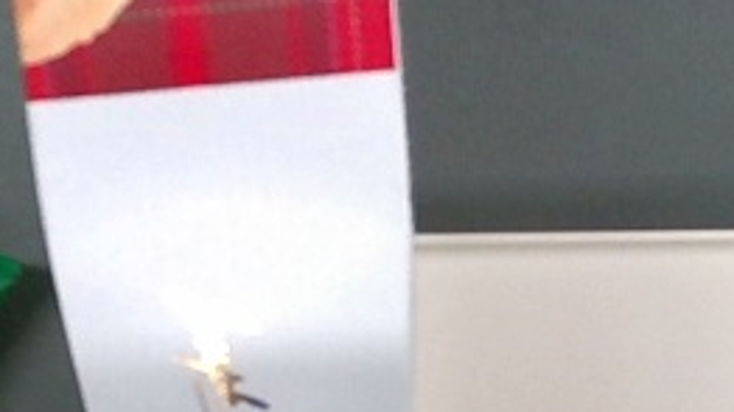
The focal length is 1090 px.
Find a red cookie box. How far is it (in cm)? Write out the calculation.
Location: (222, 337)
Edge pixels: (78, 388), (409, 345)
Span in pixels = sqrt((409 - 78)^2 + (388 - 345)^2) = 334 px
Physical span ≈ 3.8 cm
Depth = focal length * physical span / span in pixels = 1090 * 3.8 / 334 = 12.4 cm
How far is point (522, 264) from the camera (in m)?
0.388
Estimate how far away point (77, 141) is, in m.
0.117
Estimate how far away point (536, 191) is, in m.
0.386
